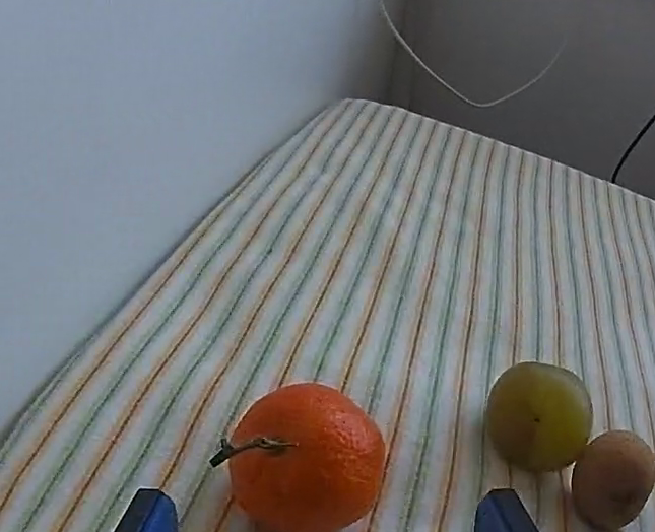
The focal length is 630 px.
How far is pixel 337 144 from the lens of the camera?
1.049 feet

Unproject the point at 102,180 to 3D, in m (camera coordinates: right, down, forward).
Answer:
(-0.065, -0.026, 0.172)

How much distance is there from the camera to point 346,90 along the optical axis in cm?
41.1

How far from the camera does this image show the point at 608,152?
0.514 m

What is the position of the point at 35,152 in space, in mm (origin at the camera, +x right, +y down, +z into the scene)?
(-70, -29, 137)

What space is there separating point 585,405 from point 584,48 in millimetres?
413

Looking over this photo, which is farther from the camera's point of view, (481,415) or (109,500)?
(481,415)

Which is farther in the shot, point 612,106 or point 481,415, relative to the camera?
point 612,106

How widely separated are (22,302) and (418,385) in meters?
0.119

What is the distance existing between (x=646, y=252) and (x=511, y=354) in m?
0.134

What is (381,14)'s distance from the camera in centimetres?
43.7

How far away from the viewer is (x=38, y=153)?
0.139 meters

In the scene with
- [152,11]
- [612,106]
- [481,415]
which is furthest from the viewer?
[612,106]

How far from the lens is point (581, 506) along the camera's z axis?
0.154 metres

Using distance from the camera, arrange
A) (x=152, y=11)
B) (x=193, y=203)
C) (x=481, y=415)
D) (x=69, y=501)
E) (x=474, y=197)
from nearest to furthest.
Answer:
(x=69, y=501)
(x=152, y=11)
(x=481, y=415)
(x=193, y=203)
(x=474, y=197)

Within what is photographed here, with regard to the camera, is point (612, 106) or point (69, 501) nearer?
point (69, 501)

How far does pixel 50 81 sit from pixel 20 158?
20 mm

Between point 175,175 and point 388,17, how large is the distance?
0.310 m

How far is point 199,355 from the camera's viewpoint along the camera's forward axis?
0.608 feet

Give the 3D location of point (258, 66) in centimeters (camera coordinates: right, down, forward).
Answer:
(-2.9, -8.6, 25.9)

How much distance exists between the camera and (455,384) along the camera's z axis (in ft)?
0.643

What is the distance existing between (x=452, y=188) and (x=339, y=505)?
205 millimetres

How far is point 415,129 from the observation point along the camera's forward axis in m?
0.356
